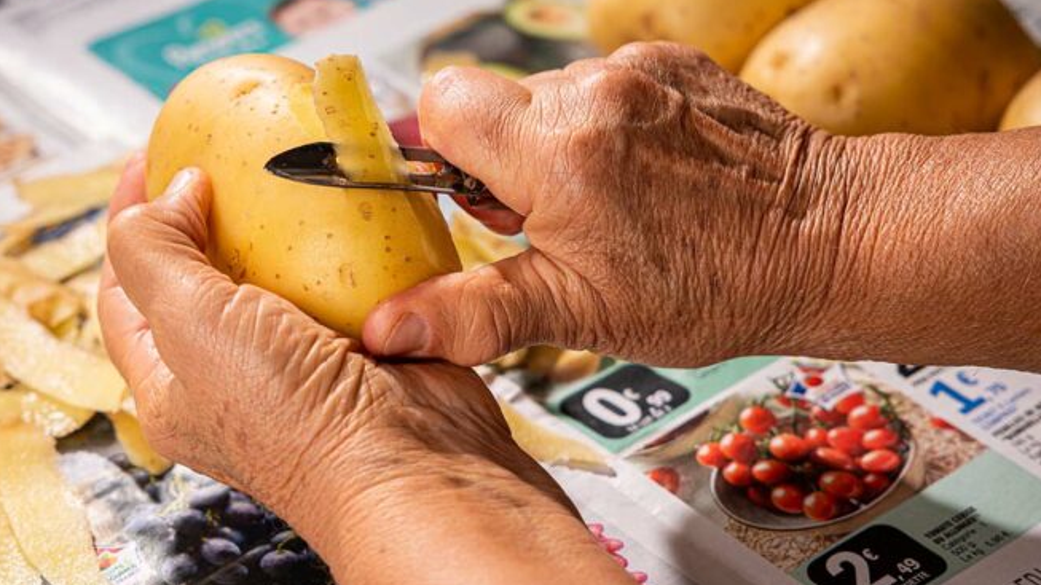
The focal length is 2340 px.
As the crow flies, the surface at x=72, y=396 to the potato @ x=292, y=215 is 13.0 centimeters.
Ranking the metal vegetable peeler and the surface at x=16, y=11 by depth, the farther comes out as the surface at x=16, y=11.
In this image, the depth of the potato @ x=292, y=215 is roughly 63.3 centimeters.
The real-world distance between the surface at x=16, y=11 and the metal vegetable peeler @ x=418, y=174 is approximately 31.8 centimeters.
